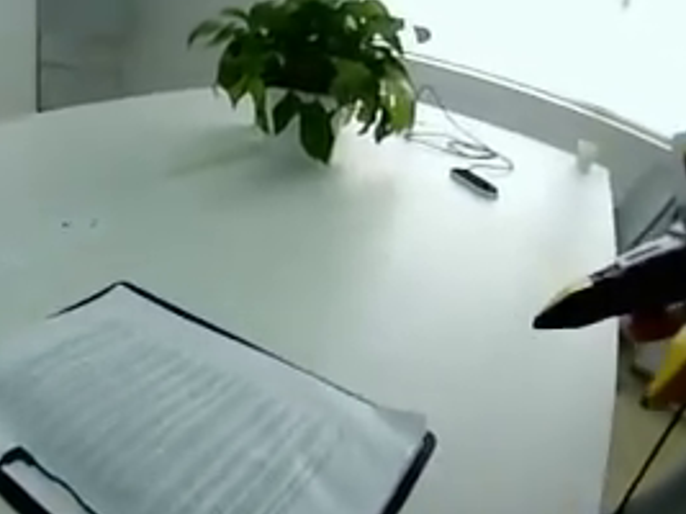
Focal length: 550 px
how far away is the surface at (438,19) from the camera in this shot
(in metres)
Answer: The depth is 2.33 m.
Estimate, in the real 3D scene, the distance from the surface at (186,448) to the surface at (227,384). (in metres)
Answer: Close to 0.07 m.
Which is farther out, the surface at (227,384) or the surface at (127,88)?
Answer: the surface at (127,88)
